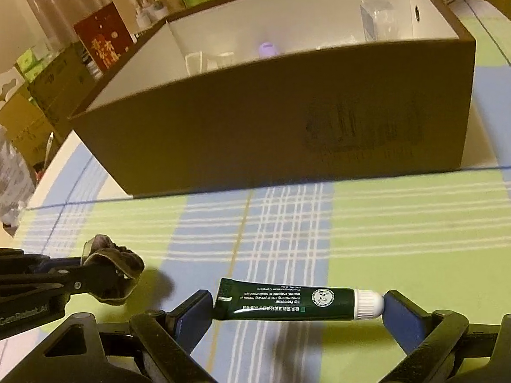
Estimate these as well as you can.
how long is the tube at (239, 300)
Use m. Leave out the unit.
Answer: 0.070
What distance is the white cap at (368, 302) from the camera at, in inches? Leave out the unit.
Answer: 5.2
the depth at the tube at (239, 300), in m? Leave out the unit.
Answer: 0.131
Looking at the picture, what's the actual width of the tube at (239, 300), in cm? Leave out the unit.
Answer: 1.5
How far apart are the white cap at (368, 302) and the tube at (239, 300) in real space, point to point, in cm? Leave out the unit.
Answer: 5.4
